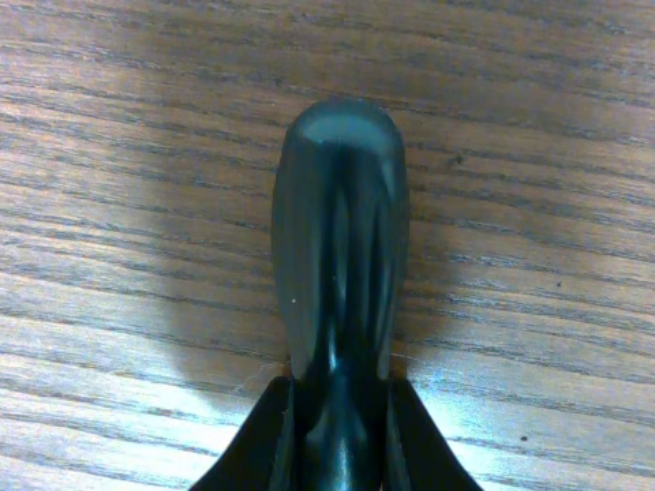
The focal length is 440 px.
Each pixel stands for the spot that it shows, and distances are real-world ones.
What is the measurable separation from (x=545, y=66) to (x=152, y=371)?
10.1cm

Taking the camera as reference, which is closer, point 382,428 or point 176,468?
point 382,428

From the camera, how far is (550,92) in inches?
3.09

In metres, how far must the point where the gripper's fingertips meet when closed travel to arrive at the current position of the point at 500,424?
0.036

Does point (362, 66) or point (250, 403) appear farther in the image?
point (250, 403)

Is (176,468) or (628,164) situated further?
(176,468)

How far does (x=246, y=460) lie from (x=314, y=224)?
38 mm

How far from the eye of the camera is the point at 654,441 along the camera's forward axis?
0.096 metres

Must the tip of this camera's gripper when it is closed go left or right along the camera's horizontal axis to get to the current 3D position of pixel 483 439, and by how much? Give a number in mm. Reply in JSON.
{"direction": "right", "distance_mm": 32}

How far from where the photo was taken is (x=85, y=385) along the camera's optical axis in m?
0.102

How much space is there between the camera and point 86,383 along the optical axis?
0.101 metres

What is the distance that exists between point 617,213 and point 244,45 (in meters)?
0.077

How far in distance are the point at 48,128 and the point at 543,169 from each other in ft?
0.312

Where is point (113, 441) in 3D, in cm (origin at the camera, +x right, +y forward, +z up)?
(-5.0, 10.5, -4.6)

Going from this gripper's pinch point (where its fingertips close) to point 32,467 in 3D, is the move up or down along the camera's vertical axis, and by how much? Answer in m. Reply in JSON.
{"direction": "down", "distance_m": 0.019}

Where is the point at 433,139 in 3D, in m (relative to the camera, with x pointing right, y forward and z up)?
(0.020, 0.082, 0.020)

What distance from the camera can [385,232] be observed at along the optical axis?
77 mm

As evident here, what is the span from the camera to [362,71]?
80 millimetres

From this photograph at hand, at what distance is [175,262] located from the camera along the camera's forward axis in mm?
92

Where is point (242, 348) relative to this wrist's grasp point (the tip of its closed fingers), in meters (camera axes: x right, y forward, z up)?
(-0.022, 0.001, 0.012)

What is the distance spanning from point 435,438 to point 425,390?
0.098ft

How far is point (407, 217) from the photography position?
0.081 m

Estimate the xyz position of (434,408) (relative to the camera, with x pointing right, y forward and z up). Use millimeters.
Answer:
(24, 97, -36)

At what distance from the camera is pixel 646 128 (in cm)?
7.9

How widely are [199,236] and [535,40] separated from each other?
7.3 centimetres
